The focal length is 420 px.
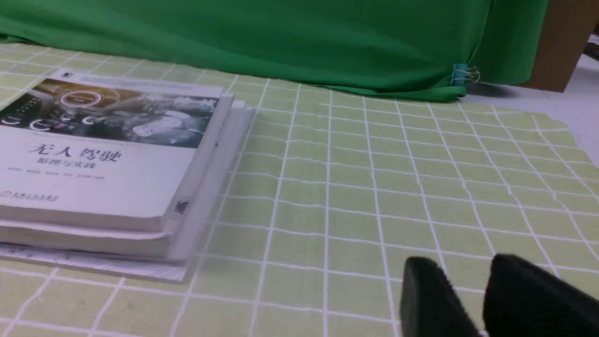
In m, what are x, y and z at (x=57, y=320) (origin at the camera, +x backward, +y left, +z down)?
(-0.269, 0.159, 0.091)

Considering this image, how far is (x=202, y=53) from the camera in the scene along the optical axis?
2.087 ft

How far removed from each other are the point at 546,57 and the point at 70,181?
2.173ft

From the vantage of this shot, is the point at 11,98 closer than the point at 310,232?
No

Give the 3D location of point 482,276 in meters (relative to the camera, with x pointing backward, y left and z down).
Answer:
(-0.339, -0.138, 0.080)

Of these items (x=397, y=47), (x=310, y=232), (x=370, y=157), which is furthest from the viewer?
(x=397, y=47)

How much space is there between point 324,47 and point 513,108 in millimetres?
294

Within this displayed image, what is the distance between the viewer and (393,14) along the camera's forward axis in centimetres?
57.6

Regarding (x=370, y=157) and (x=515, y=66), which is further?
(x=515, y=66)

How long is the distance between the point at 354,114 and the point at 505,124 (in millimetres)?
208

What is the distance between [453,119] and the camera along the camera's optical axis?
0.582 meters

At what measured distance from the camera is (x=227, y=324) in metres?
0.279

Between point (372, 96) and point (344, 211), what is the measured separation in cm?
28.5

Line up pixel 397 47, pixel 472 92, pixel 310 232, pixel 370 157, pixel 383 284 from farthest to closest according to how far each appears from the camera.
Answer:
pixel 472 92 → pixel 397 47 → pixel 370 157 → pixel 310 232 → pixel 383 284

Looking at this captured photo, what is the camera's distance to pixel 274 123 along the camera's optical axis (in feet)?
1.725

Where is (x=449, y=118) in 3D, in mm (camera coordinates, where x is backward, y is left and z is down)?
(-584, -194, -79)

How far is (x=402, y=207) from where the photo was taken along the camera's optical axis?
1.331 feet

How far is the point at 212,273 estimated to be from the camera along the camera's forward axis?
1.032 ft

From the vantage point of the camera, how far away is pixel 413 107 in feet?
1.986

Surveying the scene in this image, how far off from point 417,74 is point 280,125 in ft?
0.739

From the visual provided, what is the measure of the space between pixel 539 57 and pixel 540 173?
0.265m

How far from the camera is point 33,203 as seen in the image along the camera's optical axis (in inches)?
11.74

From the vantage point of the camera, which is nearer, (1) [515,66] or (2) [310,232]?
(2) [310,232]
